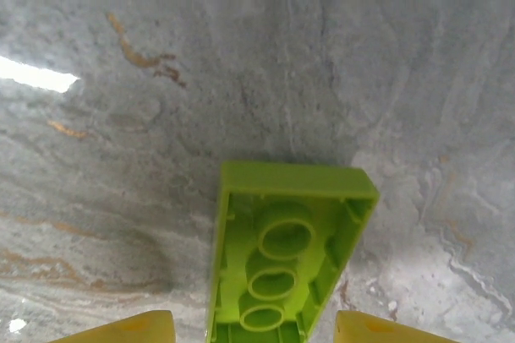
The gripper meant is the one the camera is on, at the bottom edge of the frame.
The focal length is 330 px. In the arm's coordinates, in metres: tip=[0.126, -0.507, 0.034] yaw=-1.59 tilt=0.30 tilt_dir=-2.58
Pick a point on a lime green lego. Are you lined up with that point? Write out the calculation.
Lime green lego: at (283, 258)
Where the gripper would land: (252, 320)
Gap right in the picture ~ 0.006 m
Gap up in the picture ~ 0.027 m
Picture right, in the arm's axes = (cos(yaw), sin(yaw)) = (cos(-1.59), sin(-1.59)) = (-0.019, -1.000)
Picture up, in the arm's axes = (-sin(yaw), cos(yaw)) = (1.000, -0.019)
Move = gap right * picture right + gap up * picture up = 0.006 * (-0.019, -1.000) + 0.027 * (1.000, -0.019) = (0.027, -0.007) m
Target = tip + move = (0.126, -0.507) + (0.027, -0.007) = (0.153, -0.514) m
Distance to move = sqrt(0.027**2 + (-0.007)**2) = 0.028 m
Lined up (within 0.02 m)? 0.028 >= 0.02, so no
